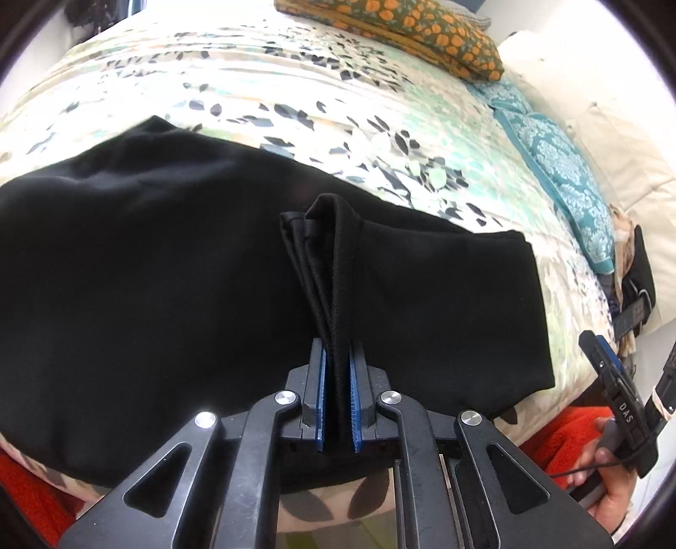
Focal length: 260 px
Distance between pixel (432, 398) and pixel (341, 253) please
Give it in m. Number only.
0.11
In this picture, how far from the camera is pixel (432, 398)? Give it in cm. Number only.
15
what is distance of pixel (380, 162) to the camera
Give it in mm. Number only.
270
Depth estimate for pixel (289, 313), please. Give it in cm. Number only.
14
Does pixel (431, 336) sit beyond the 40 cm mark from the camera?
Nope.
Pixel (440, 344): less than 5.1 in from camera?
Nope.
